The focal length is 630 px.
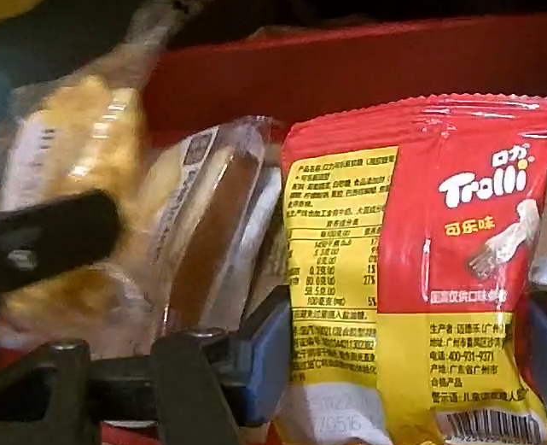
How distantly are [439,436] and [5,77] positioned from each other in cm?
30.6

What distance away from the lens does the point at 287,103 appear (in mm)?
320

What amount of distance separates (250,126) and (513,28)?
12.9cm

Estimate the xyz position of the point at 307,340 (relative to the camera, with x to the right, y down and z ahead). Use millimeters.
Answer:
(7, 25, 131)

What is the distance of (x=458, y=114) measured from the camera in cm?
12.9

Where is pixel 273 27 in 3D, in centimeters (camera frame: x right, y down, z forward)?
(-0.2, -13.1, 41.9)

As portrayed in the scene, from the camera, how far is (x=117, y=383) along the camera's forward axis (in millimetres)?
93

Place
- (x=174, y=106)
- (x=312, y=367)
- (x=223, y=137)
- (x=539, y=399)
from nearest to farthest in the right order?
(x=539, y=399), (x=312, y=367), (x=223, y=137), (x=174, y=106)

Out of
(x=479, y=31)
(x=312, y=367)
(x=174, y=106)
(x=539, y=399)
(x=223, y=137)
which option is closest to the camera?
(x=539, y=399)

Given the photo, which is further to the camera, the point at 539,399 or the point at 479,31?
the point at 479,31

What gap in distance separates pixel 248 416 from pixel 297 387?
3.7cm

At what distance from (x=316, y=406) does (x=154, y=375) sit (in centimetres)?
5.2

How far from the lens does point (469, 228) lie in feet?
0.381

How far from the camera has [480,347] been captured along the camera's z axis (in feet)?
0.366

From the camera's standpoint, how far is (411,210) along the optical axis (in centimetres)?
12.4

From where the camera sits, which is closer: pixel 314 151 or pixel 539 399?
pixel 539 399

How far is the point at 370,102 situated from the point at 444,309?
0.201 metres

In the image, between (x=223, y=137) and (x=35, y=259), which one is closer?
(x=35, y=259)

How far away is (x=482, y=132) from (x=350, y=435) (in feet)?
0.227

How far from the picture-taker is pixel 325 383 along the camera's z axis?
13.0 centimetres

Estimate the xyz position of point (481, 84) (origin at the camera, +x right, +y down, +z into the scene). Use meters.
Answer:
(0.092, -0.061, 0.268)

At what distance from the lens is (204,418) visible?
7.6cm

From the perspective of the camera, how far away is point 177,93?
0.340 meters
